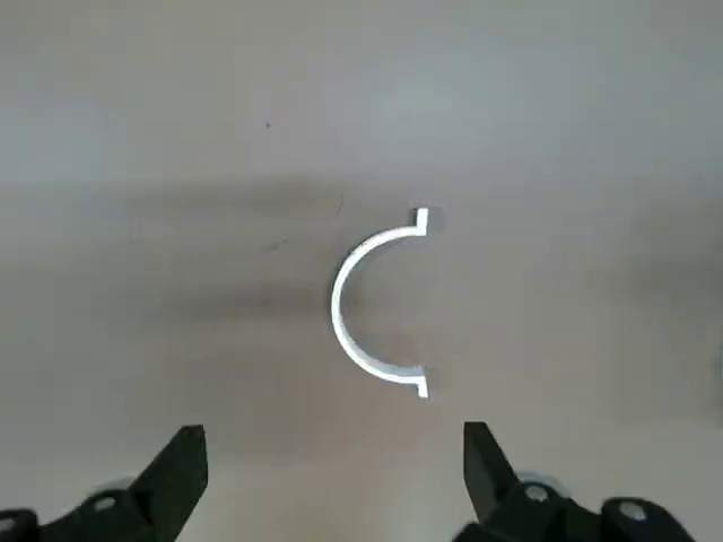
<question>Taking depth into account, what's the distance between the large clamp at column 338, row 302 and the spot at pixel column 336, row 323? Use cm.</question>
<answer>2 centimeters.</answer>
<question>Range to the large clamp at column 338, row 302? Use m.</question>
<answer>0.44 meters.</answer>
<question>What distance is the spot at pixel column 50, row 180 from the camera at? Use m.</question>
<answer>0.41 meters.</answer>
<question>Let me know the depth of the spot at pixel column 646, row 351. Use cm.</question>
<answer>47 centimeters.</answer>
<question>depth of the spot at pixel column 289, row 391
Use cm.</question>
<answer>48 centimeters.</answer>
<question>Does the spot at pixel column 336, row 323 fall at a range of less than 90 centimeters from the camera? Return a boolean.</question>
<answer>True</answer>
